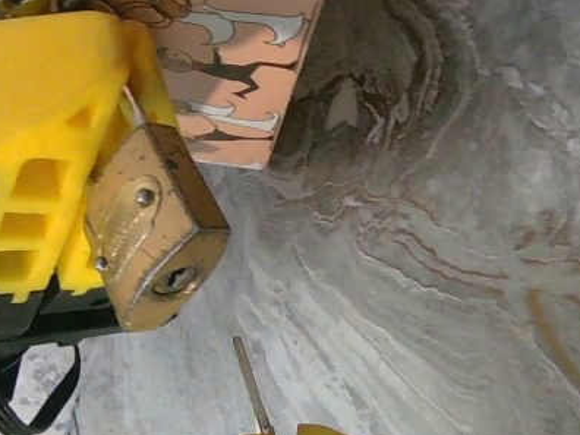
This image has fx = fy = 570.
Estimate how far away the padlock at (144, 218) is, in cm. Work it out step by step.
Actual span: about 3.0 cm
Edge pixels: (111, 155), (187, 299)
Apparent span = sqrt((187 - 111)^2 + (299 - 155)^2) = 163 px
Distance = focal length * actual span / apparent span = 570 * 3.0 / 163 = 10.5 cm
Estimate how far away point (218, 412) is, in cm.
25.4
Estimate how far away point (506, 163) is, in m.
0.123
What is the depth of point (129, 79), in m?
0.110
